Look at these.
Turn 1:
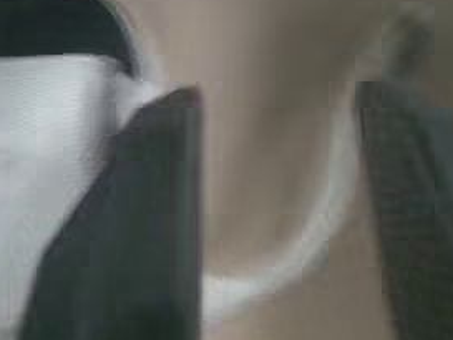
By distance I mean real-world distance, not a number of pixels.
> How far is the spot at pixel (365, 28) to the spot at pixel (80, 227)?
6.6 inches
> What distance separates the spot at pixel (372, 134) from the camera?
3.4 inches
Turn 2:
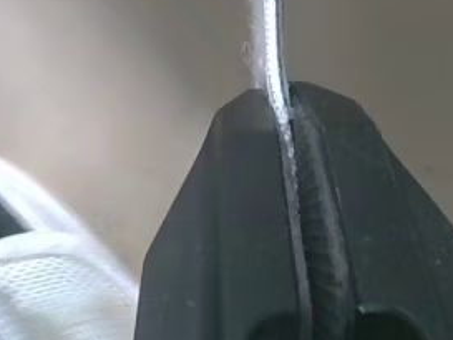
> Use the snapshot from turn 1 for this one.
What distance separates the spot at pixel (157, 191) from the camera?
2.8 inches
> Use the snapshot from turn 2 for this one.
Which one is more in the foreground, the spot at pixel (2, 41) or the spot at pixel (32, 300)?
the spot at pixel (32, 300)
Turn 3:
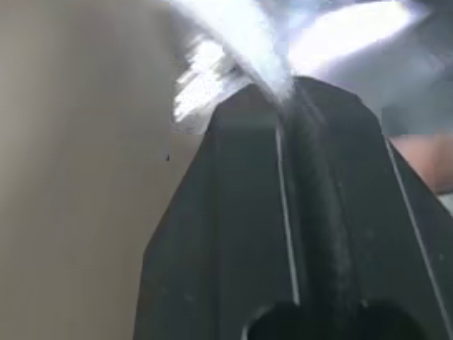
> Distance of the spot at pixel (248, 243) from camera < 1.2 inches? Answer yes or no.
no
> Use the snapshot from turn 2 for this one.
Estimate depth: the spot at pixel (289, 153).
3.0 inches
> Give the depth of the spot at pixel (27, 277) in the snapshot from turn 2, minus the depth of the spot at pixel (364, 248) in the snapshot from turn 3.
2.2 inches
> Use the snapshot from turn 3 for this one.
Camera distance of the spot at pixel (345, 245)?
2.4 inches
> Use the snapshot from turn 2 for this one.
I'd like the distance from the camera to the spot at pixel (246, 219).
2.6 inches
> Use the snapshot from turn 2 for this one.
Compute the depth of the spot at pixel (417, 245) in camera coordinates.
2.6 inches
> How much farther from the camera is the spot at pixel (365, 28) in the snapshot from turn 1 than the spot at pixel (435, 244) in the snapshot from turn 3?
5.9 inches
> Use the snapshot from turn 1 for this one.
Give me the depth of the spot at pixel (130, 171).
2.8 inches
